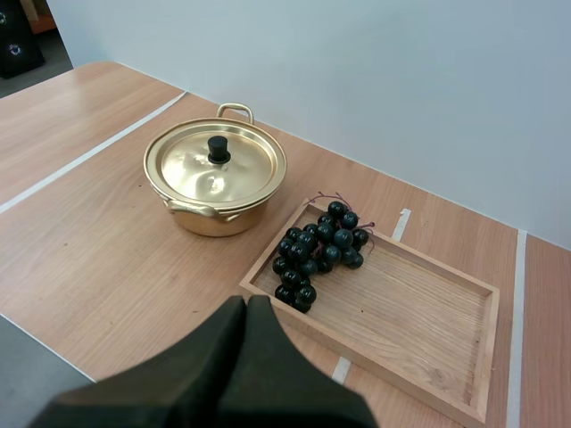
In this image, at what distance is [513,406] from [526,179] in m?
0.284

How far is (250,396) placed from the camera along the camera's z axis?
5.4 centimetres

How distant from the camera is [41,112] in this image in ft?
1.839

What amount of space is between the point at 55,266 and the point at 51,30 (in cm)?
262.6

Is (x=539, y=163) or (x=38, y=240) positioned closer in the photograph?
(x=38, y=240)

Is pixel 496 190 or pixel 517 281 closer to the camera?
pixel 517 281

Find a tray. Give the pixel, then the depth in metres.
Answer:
(410,312), 0.387 metres

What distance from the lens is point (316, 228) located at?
1.277 ft

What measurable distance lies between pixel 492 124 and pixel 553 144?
72 mm

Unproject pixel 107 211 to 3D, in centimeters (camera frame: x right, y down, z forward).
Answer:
(-23.2, -0.7, 44.2)

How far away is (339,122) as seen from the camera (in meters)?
0.541

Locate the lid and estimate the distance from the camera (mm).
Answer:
(215, 170), 405 mm

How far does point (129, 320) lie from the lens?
35.2 centimetres

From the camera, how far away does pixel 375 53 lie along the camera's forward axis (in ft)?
1.474

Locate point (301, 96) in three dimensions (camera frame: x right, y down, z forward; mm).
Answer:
(21, -191, 545)

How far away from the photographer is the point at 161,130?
0.567 metres

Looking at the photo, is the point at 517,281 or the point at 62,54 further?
the point at 62,54

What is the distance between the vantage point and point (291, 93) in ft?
1.797

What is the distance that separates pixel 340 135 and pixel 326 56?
0.406 ft
